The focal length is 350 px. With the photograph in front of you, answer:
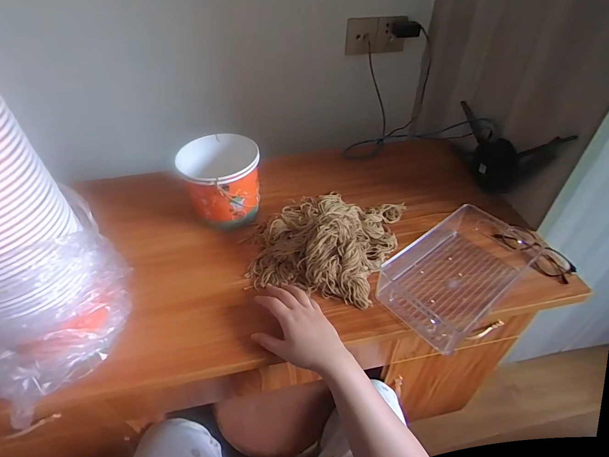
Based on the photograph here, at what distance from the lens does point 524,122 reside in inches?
27.46

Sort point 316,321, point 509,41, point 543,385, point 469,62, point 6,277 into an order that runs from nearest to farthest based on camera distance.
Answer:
point 6,277, point 316,321, point 509,41, point 469,62, point 543,385

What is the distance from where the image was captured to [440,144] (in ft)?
2.874

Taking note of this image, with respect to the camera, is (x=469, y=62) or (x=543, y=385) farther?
(x=543, y=385)

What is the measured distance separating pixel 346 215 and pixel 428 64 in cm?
60.7

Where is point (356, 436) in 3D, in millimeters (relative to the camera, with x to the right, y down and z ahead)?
(73, 289, 488)

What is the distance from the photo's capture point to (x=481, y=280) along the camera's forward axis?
1.996 feet

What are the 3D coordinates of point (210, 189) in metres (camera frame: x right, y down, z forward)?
(-0.173, -0.073, 0.648)

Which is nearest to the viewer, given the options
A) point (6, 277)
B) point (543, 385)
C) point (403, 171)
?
point (6, 277)

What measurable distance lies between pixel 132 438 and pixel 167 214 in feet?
1.493

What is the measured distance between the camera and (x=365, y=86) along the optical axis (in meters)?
1.002

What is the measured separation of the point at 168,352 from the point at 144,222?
0.945 feet

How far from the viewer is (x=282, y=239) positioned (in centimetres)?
64.0

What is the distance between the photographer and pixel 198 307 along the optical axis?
616mm

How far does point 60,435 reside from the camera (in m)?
0.640

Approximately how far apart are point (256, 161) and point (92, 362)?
1.384ft

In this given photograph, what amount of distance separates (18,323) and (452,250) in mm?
674

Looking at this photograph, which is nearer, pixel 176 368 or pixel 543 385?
pixel 176 368

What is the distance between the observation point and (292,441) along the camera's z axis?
718mm

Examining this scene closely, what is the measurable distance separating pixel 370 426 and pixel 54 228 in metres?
0.478

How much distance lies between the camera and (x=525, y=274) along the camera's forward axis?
61.7 cm

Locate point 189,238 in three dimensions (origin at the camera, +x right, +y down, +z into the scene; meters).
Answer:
(-0.237, 0.020, 0.722)

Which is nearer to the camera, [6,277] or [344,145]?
[6,277]
